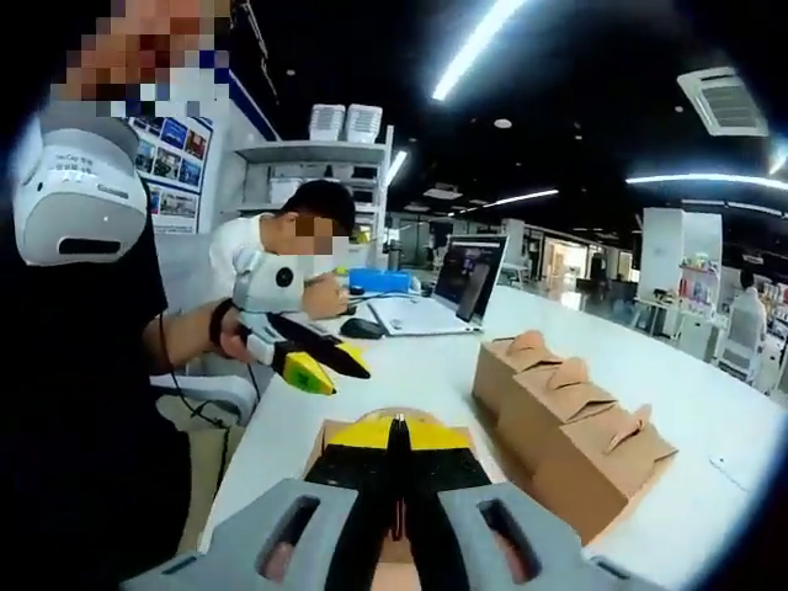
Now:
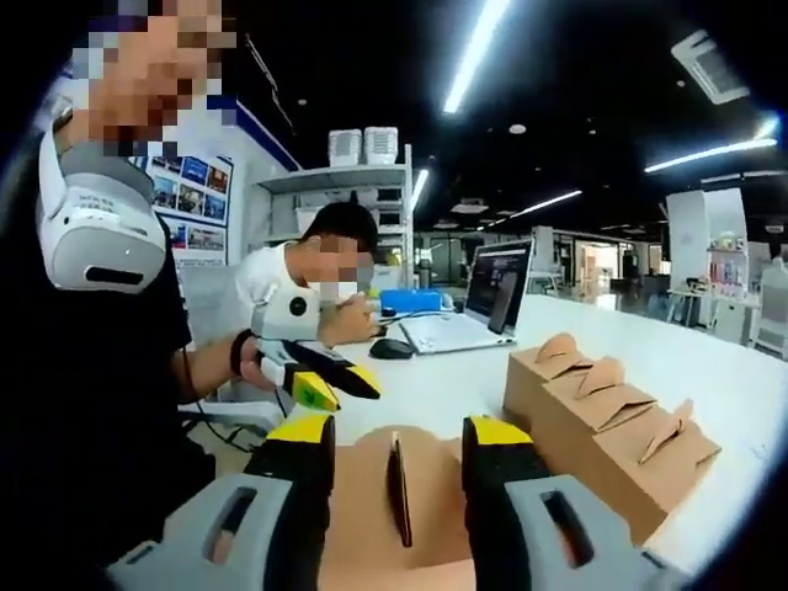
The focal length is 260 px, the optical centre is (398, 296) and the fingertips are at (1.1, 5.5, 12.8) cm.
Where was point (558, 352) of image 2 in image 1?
[526, 346]
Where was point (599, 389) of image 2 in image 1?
[566, 385]
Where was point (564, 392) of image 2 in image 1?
[534, 384]
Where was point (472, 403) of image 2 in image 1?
[440, 387]
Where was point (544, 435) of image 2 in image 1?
[513, 422]
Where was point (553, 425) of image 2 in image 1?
[522, 413]
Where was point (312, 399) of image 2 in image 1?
[305, 382]
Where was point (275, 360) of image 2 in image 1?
[263, 337]
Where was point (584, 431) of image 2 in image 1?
[552, 421]
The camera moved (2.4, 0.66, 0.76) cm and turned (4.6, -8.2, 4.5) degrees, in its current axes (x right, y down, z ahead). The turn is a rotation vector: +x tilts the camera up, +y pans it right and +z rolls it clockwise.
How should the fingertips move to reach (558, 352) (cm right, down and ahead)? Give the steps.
In image 1: (526, 346)
Lens distortion: too large to triangulate
Depth by eye ~ 26.4 cm
Right of the camera ~ 19.1 cm
Down from the camera ~ 6.7 cm
From the fingertips = (right, down, depth) - fingertips = (19.1, 6.7, 26.4) - (1.1, 5.5, 12.8) = (18.0, 1.2, 13.6) cm
Would closing now pinch that exact spot? no
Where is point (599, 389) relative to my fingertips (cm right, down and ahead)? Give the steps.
In image 1: (566, 385)
Lens distortion: too large to triangulate
Depth by eye ~ 17.3 cm
Right of the camera ~ 18.3 cm
Down from the camera ~ 8.5 cm
From the fingertips = (right, down, depth) - fingertips = (18.3, 8.5, 17.3) - (1.1, 5.5, 12.8) = (17.2, 3.0, 4.5) cm
Would closing now pinch that exact spot? no
